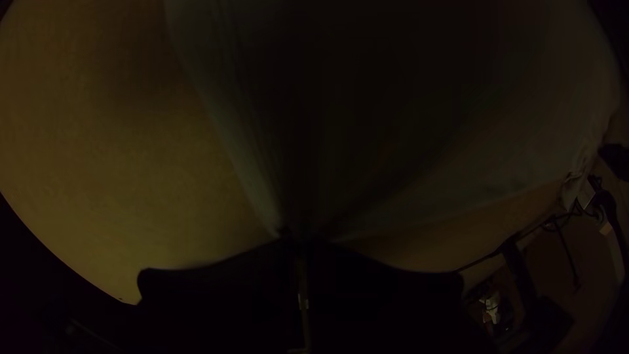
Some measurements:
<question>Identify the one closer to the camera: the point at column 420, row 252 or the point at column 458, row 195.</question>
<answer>point at column 458, row 195</answer>
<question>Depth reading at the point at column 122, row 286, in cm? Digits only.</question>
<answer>17.7</answer>
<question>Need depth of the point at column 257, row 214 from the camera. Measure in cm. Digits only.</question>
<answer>9.5</answer>
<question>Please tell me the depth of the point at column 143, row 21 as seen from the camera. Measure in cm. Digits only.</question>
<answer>4.0</answer>
